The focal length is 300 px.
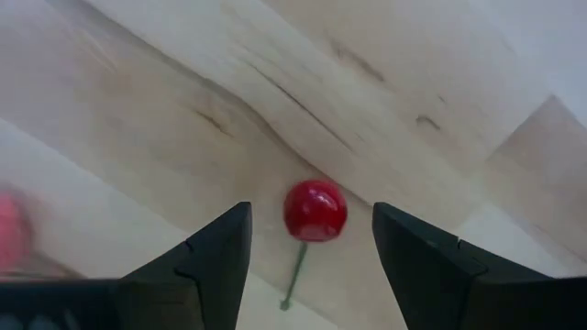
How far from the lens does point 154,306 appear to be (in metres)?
0.04

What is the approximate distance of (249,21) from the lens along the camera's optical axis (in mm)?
101

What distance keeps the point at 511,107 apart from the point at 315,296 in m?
0.11

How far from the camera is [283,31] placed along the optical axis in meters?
0.10

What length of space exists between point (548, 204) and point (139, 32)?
175 mm

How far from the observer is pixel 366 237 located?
0.421 ft

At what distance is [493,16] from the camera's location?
10.4 centimetres

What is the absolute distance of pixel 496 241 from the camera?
0.13m

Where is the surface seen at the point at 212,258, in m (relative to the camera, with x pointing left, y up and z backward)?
(0.018, -0.020, -0.066)

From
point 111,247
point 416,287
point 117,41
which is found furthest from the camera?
point 111,247

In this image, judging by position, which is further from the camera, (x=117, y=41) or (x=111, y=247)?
(x=111, y=247)

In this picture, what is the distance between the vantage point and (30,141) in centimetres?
11.0

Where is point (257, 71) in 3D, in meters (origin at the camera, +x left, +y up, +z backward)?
(0.013, 0.033, -0.106)

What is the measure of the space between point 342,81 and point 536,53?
71 millimetres

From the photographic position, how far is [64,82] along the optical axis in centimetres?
10.4

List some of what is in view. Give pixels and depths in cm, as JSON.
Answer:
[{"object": "red cherry", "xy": [314, 210], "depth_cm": 10.7}]

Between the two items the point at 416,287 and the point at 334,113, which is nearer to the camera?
the point at 416,287

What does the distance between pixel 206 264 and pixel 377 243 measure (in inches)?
2.48
